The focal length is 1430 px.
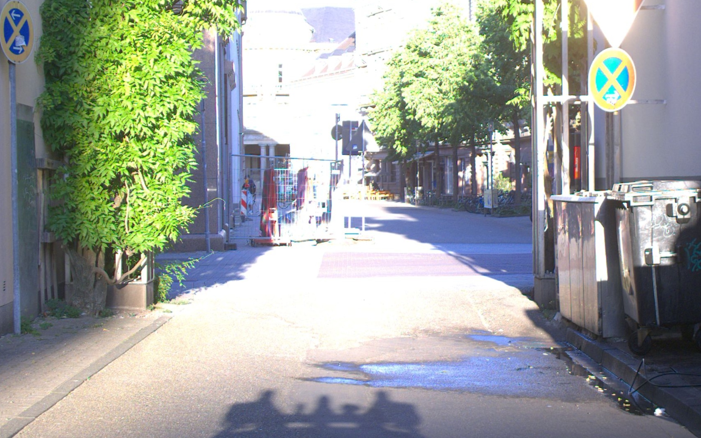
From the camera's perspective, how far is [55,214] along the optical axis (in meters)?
15.0

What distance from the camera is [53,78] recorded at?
1507 centimetres

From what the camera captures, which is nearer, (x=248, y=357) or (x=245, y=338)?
(x=248, y=357)

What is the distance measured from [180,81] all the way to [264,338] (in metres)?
3.46

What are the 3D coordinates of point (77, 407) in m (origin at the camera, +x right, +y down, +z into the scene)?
(-1.79, 1.23, 9.36)

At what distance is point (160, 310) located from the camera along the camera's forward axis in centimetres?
1578

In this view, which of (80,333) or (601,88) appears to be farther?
(601,88)

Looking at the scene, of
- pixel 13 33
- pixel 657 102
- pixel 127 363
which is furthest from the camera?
pixel 657 102

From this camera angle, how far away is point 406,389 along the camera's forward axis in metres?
10.6

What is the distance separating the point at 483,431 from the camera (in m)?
8.83

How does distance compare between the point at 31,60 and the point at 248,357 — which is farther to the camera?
the point at 31,60

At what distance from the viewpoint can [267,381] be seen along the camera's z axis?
10772 mm

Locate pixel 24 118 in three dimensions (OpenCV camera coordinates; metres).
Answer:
(-3.03, -0.93, 13.27)

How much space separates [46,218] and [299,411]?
6160 millimetres

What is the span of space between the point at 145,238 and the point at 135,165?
807mm

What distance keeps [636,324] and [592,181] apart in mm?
4846

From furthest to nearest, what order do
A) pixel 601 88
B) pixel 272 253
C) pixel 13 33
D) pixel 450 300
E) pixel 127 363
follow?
pixel 272 253
pixel 450 300
pixel 601 88
pixel 13 33
pixel 127 363

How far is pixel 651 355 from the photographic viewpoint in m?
11.2

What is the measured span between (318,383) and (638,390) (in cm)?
238

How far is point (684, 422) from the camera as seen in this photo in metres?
9.02

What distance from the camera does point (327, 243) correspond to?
33.0 m

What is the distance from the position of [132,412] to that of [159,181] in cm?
672

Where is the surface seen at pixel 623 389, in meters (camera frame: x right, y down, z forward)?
(2.33, 1.45, 12.21)
